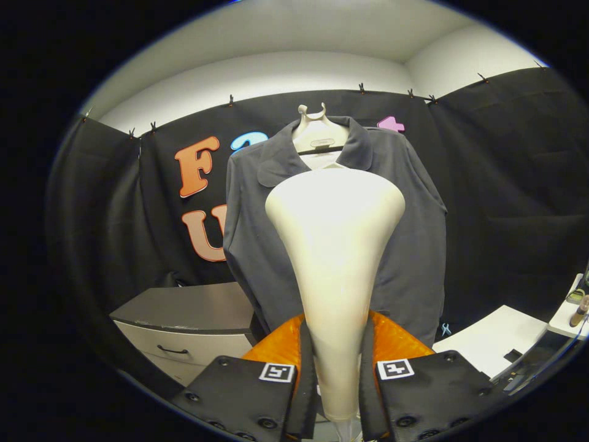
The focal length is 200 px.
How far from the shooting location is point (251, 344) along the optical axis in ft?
1.098

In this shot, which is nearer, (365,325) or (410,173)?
(365,325)

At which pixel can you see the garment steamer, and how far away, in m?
(334,245), 0.113 m

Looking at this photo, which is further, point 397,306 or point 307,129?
point 307,129

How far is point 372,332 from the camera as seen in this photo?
91 mm

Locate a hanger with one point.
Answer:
(319,131)

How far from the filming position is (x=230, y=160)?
0.409 meters

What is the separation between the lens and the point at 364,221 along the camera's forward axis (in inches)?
4.53

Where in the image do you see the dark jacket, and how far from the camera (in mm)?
(417, 245), 345 mm

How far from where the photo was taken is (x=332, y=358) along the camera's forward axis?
0.311ft

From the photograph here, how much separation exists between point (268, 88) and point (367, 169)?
1.161m

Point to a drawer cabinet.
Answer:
(190, 320)

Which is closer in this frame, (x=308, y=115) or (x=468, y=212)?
(x=308, y=115)

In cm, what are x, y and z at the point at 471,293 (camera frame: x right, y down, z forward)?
(117.0, 56.8, 87.8)

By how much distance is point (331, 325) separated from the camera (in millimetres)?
101

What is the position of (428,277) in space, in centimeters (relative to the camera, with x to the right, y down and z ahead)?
(27.0, 13.5, 33.0)

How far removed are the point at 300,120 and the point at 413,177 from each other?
29.3cm

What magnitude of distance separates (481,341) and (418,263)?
753mm

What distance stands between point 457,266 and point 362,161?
49.12 inches

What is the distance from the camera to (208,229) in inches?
42.17

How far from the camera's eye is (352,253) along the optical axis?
111 mm
